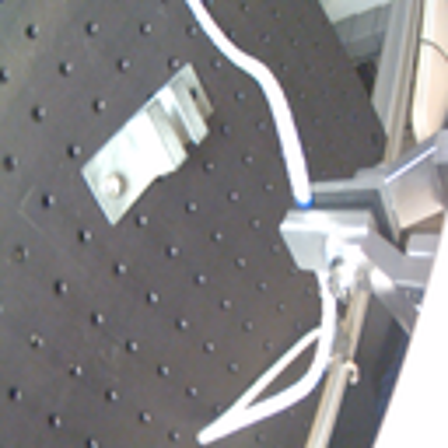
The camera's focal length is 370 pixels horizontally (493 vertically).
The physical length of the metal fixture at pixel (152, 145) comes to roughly 8.9 centimetres.
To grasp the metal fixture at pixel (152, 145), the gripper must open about 3.8 centimetres.
